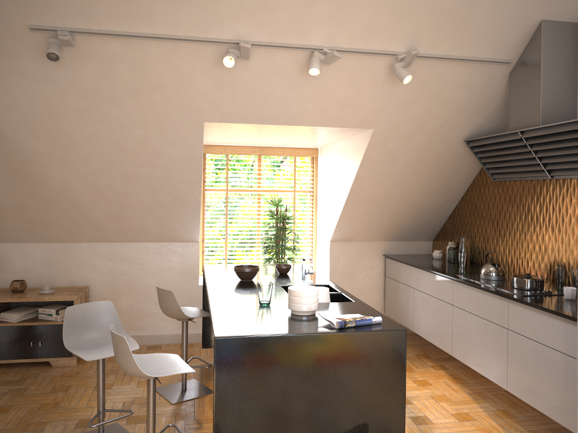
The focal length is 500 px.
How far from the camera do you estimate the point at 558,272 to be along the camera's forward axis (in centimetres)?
370

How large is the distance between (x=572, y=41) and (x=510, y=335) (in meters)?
2.20

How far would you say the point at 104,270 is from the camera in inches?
205

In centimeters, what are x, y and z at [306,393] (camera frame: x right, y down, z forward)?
(9, 100, 252)

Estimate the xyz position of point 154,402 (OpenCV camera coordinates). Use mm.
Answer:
(-755, 1166, 2815)

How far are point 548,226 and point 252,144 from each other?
3.27m

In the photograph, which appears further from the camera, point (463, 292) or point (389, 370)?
point (463, 292)

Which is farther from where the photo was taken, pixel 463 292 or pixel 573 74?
pixel 463 292

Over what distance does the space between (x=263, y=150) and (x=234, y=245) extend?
120cm

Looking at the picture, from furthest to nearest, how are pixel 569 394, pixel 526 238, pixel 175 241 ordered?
pixel 175 241, pixel 526 238, pixel 569 394

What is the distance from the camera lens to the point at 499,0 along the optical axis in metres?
3.49

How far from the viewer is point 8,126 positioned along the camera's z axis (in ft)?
12.7

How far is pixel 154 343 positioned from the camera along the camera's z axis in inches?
209

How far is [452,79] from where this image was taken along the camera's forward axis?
400 centimetres

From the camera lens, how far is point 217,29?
3428 mm

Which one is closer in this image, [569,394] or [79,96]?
[569,394]

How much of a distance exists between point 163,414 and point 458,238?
341 cm

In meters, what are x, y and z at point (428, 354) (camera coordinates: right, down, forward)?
(1.42, 1.62, 5.09)

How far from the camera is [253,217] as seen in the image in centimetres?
604

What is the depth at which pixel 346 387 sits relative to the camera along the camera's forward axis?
2557mm

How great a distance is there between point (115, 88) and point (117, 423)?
7.84 ft

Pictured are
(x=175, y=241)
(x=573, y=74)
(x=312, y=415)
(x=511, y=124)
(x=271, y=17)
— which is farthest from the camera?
(x=175, y=241)

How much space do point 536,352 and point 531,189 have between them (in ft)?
4.93
